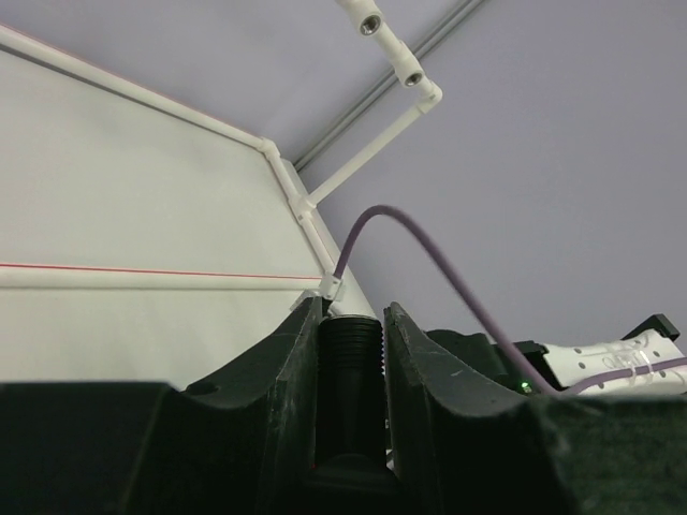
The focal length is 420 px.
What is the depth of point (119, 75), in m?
0.69
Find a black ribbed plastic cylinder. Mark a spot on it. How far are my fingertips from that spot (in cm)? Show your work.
Where the fingertips would meet: at (351, 312), depth ≈ 14.9 cm
Black ribbed plastic cylinder: at (349, 426), depth ≈ 12.1 cm
Forward = object depth − fingertip depth = 12.1 − 14.9 = -2.8 cm
Right of the fingertips ≈ -0.1 cm
Down from the fingertips ≈ 3.0 cm
Distance = √(forward² + right² + down²) = √((-2.8)² + (-0.1)² + 3.0²) = 4.1 cm
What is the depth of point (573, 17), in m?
0.82
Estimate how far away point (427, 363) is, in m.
0.09
